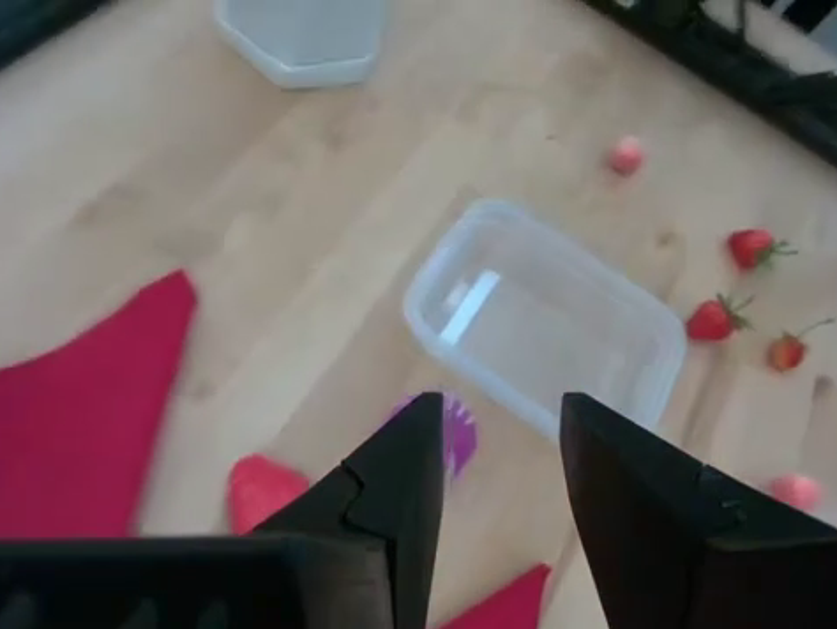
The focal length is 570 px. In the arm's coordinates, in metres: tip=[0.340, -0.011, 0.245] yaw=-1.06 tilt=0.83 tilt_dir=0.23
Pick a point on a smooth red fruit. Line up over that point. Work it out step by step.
Smooth red fruit: at (716, 320)
Spot straight below the gripper: (347, 537)
Offset right in the picture: about 0.260 m
Offset up in the picture: about 0.158 m
Picture right, in the arm's axes = (cos(yaw), sin(yaw)) = (cos(-1.06), sin(-1.06)) = (0.489, -0.872)
Picture up, in the arm's axes = (-sin(yaw), cos(yaw)) = (0.872, 0.489)
Move = offset right * picture right + offset up * picture up = 0.260 * (0.489, -0.872) + 0.158 * (0.872, 0.489) = (0.265, -0.149) m
Target = tip + move = (0.340, -0.011) + (0.265, -0.149) = (0.605, -0.160) m
Length of the move = sqrt(0.265^2 + (-0.149)^2) = 0.304 m
Lined up before moving (within 0.02 m)? 0.304 >= 0.02, so no
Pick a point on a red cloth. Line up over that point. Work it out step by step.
Red cloth: at (16, 447)
Spot straight below the gripper: (347, 537)
Offset right in the picture: about -0.174 m
Offset up in the picture: about 0.037 m
Picture right, in the arm's axes = (cos(yaw), sin(yaw)) = (cos(-1.06), sin(-1.06)) = (0.489, -0.872)
Picture up, in the arm's axes = (-sin(yaw), cos(yaw)) = (0.872, 0.489)
Move = offset right * picture right + offset up * picture up = -0.174 * (0.489, -0.872) + 0.037 * (0.872, 0.489) = (-0.053, 0.170) m
Target = tip + move = (0.340, -0.011) + (-0.053, 0.170) = (0.287, 0.159) m
Length of the move = sqrt((-0.053)^2 + 0.170^2) = 0.178 m
Lined up before moving (within 0.02 m)? 0.178 >= 0.02, so no
